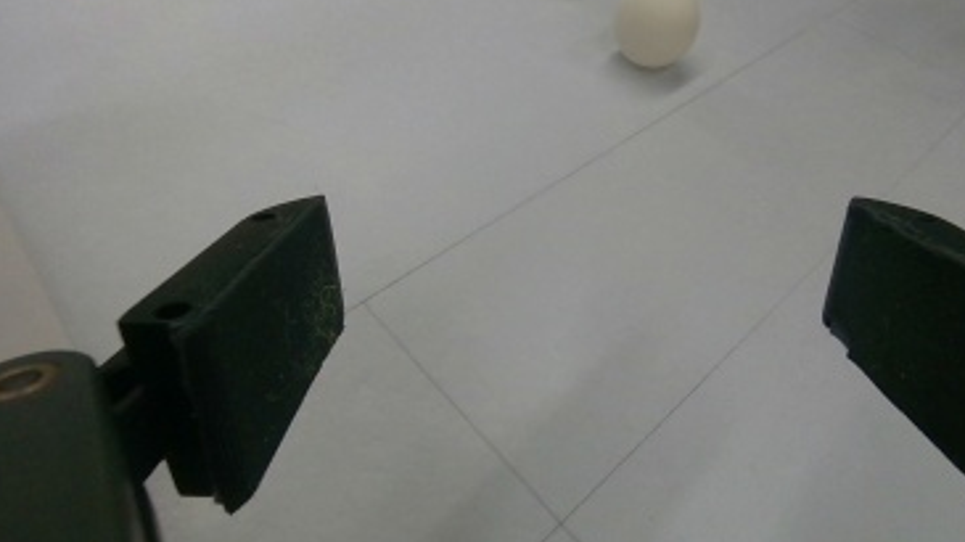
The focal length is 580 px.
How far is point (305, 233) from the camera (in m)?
0.086
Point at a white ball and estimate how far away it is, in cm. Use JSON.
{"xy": [656, 11], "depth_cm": 25.3}
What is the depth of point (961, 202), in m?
0.236
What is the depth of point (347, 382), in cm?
16.8
